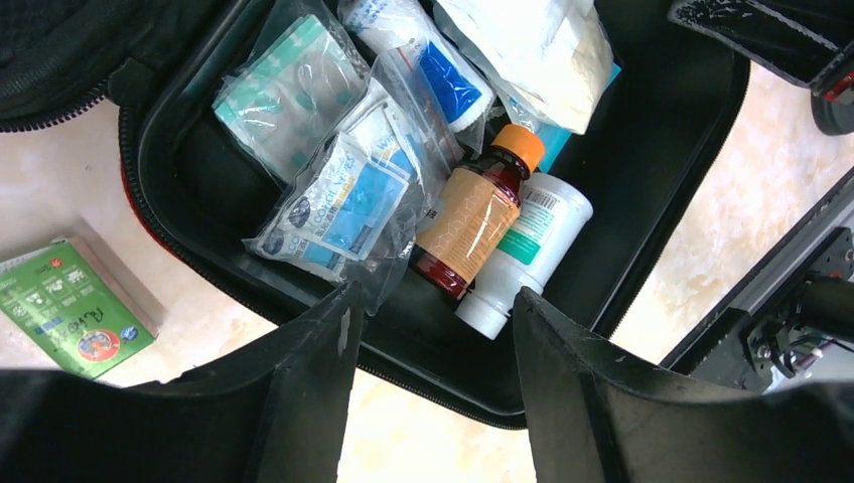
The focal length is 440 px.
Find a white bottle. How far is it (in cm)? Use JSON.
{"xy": [526, 257], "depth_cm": 24.4}
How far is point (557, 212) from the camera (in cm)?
24.7
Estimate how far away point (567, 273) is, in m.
0.26
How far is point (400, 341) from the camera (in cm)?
23.6
